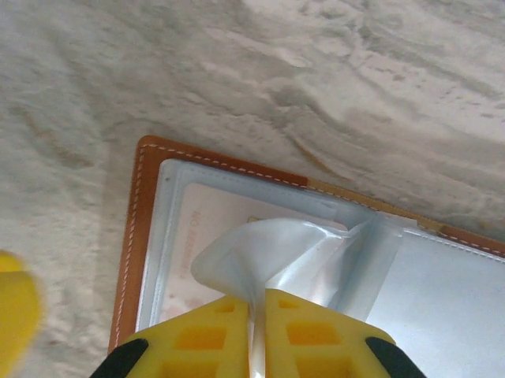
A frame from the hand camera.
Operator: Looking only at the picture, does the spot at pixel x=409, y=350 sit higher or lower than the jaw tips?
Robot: lower
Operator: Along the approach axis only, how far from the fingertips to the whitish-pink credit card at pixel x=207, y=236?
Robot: 2.5 cm
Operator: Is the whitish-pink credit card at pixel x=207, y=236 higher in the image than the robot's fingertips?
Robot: yes
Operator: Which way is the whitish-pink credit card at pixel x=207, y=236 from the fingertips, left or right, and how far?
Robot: 1.8 cm left
